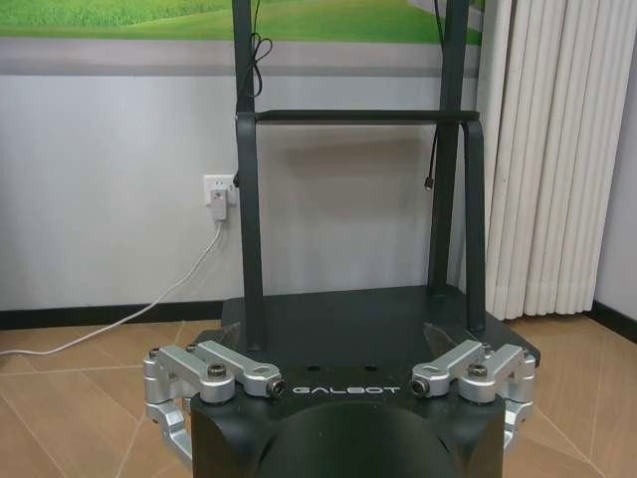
The distance from the camera to point (x=308, y=66) is 102.7 centimeters.
Point (x=116, y=159) has a depth from the camera of 103.4 centimeters.
The depth of point (x=113, y=344) is 103.6 centimeters.
The estimated distance from point (x=308, y=66) to point (x=541, y=149) is 65.3 centimeters.
Point (x=603, y=237) is farther from the camera than point (x=145, y=439) by 39.4 centimeters.
Point (x=541, y=149) appears at a camera distance of 101.3 centimeters.
The z-distance from the camera to point (x=451, y=183) is 102.7 centimeters.
